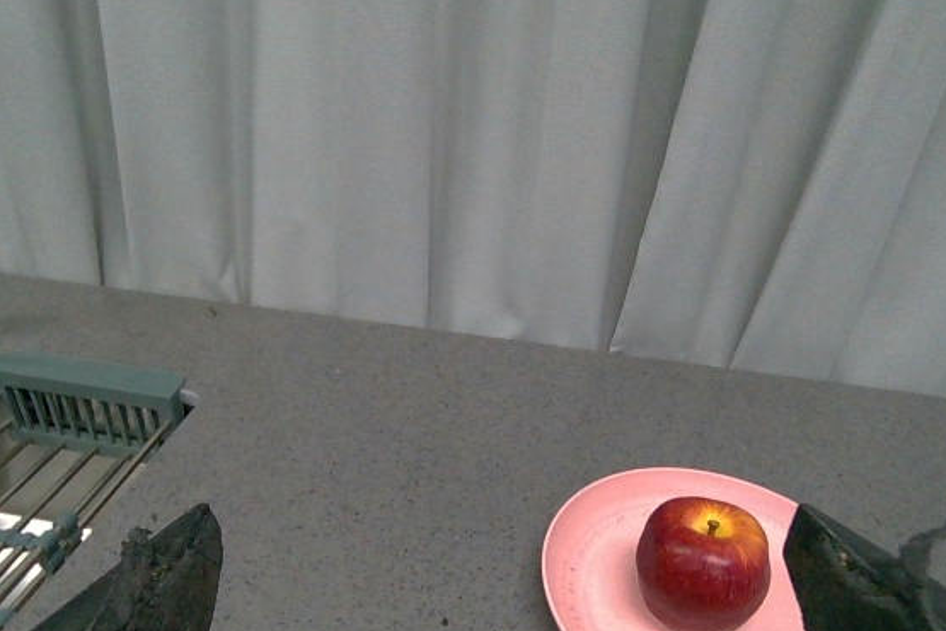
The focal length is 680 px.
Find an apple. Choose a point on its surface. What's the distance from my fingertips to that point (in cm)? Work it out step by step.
Where the fingertips would meet: at (502, 525), depth ≈ 10.2 cm
Apple: at (701, 553), depth ≈ 38.8 cm
Forward = object depth - fingertip depth = 38.8 - 10.2 = 28.6 cm
Right of the fingertips ≈ 14.3 cm
Down from the fingertips ≈ 6.8 cm
Total distance = √(forward² + right² + down²) = √(28.6² + 14.3² + 6.8²) = 32.7 cm
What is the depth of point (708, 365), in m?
0.728
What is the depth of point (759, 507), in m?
0.499
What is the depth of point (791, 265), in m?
0.629
